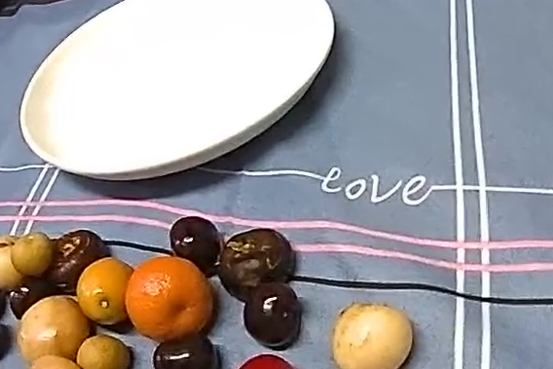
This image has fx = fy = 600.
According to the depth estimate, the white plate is 472 mm from the camera.
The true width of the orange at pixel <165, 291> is 45 mm.
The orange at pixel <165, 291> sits 294 mm from the camera.
